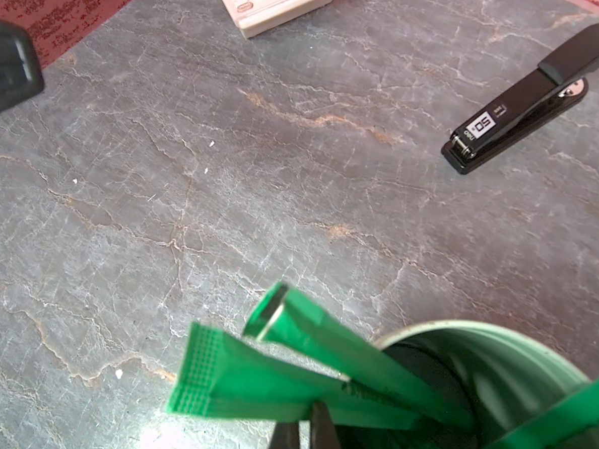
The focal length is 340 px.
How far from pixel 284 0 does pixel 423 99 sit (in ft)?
0.578

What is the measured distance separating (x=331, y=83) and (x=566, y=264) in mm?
263

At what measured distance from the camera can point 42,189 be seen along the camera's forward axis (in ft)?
1.160

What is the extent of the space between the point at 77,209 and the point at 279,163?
203 millimetres

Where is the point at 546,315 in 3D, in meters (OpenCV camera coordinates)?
(0.191, 0.066, 0.256)

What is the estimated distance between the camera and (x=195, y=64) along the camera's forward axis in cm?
38.9

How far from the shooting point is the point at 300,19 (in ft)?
1.298

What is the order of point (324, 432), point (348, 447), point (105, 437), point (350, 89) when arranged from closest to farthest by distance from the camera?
point (324, 432) < point (348, 447) < point (105, 437) < point (350, 89)

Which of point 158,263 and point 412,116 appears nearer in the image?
point 158,263

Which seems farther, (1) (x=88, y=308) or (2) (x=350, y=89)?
(2) (x=350, y=89)

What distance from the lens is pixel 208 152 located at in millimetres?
346

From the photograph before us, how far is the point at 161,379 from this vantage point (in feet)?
0.899

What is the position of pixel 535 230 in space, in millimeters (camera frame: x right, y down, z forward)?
(198, 5, 279)

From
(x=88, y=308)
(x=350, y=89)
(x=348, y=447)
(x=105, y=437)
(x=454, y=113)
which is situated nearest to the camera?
(x=348, y=447)

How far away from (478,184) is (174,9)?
39.8cm

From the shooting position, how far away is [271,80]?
14.50 inches

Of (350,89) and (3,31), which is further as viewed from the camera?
(350,89)

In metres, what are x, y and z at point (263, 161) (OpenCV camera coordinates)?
(-0.035, -0.057, 0.334)

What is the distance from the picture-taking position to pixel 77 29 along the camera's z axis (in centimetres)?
47.4

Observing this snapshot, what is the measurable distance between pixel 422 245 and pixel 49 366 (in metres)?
0.329

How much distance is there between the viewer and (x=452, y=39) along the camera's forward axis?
0.360 meters

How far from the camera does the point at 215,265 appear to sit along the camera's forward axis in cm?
30.3

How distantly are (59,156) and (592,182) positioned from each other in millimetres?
514
